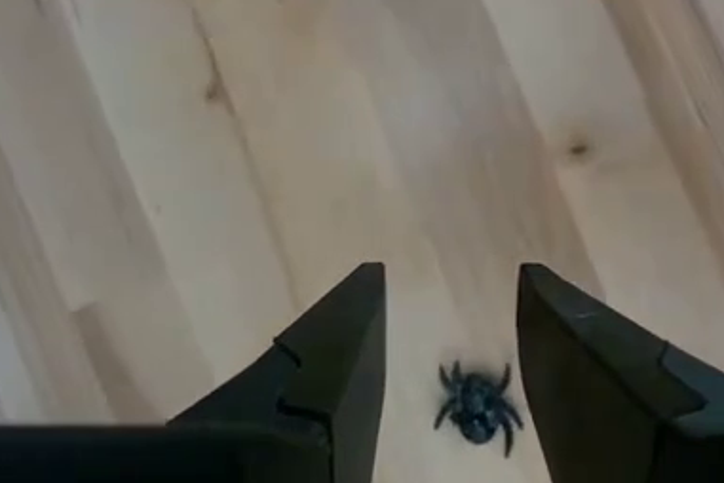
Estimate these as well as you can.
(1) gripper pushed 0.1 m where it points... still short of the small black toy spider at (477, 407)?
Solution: No.
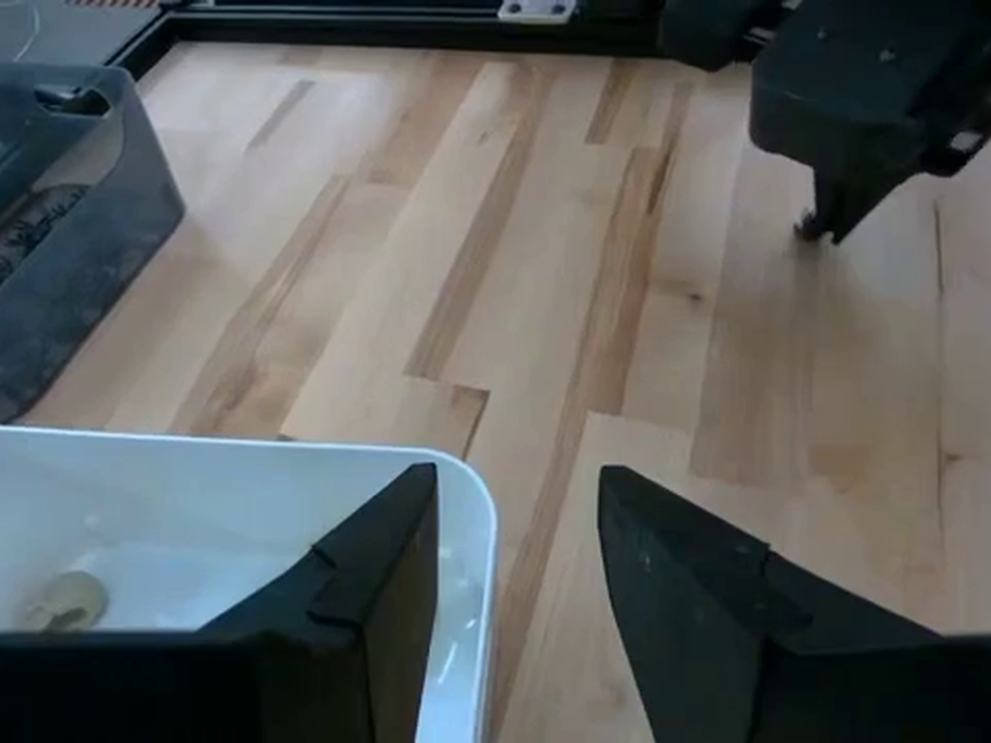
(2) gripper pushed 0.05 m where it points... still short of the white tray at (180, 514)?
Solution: Yes.
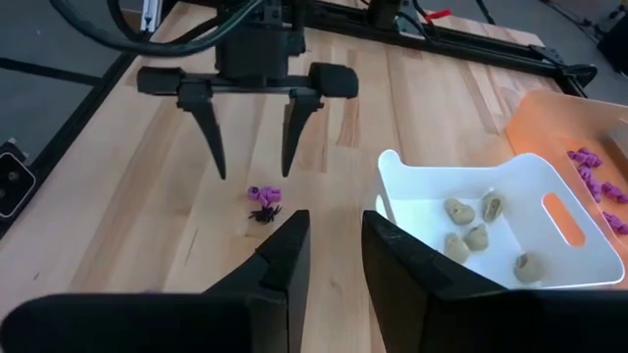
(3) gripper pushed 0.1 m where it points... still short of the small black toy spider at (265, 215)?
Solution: Yes.
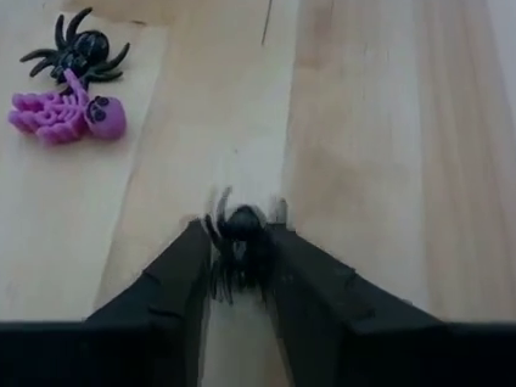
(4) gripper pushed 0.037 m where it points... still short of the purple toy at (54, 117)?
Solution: No.
